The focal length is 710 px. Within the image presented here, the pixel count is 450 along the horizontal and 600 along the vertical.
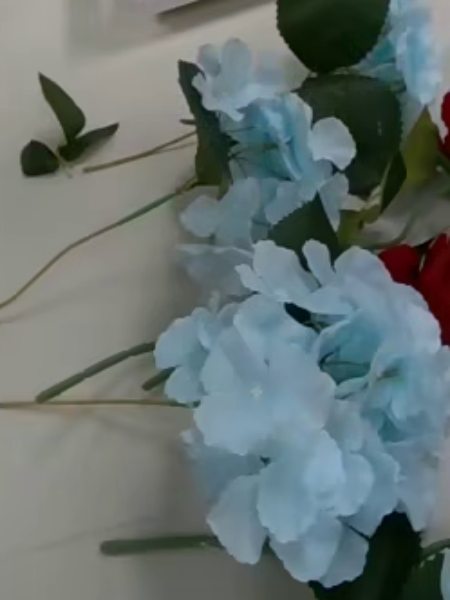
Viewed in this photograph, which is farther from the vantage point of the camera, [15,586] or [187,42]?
[187,42]

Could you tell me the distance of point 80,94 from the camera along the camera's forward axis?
2.222 ft

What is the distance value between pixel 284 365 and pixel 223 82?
0.20 metres

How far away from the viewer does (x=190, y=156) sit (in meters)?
0.58

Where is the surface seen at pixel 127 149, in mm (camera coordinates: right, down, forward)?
(-85, -132, 610)

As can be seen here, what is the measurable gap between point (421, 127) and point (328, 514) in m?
0.26

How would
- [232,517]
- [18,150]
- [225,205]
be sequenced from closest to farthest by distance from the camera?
1. [232,517]
2. [225,205]
3. [18,150]

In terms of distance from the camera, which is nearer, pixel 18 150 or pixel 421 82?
pixel 421 82

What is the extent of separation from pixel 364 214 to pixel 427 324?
0.13 meters

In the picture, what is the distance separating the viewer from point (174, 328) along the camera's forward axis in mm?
359

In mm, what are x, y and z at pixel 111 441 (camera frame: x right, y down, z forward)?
(-69, 85, 451)

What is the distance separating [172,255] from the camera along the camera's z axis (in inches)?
20.68

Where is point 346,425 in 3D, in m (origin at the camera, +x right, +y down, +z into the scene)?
(0.055, 0.056, 0.330)

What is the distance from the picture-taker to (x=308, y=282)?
1.190 feet

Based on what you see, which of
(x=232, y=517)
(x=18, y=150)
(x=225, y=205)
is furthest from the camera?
(x=18, y=150)

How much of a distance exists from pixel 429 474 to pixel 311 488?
0.08 metres

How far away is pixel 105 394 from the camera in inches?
18.54

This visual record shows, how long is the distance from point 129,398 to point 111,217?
165 millimetres

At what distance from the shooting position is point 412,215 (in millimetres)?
484

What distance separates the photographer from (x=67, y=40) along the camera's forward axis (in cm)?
74.4

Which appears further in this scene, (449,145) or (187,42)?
(187,42)

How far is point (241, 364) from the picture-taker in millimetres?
322

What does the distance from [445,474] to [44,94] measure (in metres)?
0.46
